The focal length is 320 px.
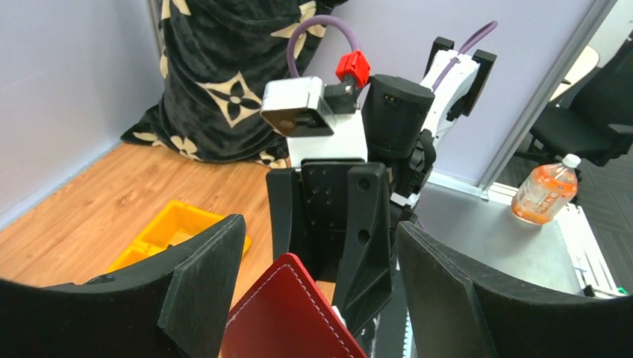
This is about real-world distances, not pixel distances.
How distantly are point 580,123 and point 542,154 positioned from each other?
1.003ft

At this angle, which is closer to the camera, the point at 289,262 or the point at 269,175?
the point at 289,262

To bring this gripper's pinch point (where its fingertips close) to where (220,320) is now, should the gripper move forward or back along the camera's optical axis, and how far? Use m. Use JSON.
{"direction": "back", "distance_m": 0.031}

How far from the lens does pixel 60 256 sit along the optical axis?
624 millimetres

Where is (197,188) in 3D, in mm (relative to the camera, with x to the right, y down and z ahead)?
(-311, 15, 801)

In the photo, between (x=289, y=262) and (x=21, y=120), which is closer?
(x=289, y=262)

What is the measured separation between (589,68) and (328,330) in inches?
115.84

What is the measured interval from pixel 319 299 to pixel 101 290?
86mm

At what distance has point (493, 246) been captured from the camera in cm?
79.0

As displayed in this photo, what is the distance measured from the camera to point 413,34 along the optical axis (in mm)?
751

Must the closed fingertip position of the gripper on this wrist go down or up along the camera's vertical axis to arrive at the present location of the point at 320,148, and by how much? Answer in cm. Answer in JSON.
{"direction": "up", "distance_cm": 4.2}

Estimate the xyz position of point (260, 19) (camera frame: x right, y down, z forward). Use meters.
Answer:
(-0.121, -0.317, 0.624)

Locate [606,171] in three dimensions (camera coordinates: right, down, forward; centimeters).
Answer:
(234.2, -8.6, 262.1)

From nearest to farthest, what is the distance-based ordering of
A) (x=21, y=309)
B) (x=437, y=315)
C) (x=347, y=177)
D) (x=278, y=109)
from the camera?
1. (x=21, y=309)
2. (x=437, y=315)
3. (x=278, y=109)
4. (x=347, y=177)

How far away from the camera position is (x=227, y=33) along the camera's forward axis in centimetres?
63.5

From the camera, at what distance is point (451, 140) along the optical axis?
0.90m

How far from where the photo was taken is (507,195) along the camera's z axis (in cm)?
93.5

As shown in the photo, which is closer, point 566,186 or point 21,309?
point 21,309

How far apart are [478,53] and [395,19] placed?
34.5cm

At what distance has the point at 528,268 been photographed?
2.468ft

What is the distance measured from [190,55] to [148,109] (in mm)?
349

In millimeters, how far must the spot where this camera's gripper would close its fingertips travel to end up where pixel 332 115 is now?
87

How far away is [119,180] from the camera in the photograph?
78.5 cm

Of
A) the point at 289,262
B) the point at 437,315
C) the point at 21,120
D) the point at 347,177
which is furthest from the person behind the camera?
the point at 21,120

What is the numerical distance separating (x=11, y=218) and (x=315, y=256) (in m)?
0.77

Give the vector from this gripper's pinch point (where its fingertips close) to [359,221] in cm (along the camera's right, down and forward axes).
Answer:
(2.4, 0.6, 5.4)

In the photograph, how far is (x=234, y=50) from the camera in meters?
0.66
